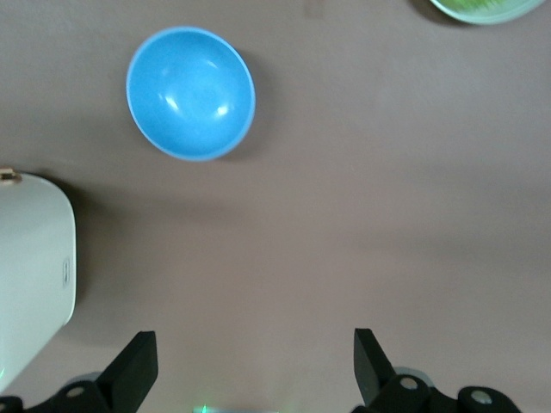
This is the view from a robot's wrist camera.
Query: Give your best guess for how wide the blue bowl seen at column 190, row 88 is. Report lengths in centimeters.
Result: 13.5 centimeters
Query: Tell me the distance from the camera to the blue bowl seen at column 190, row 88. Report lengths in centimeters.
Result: 39.8 centimeters
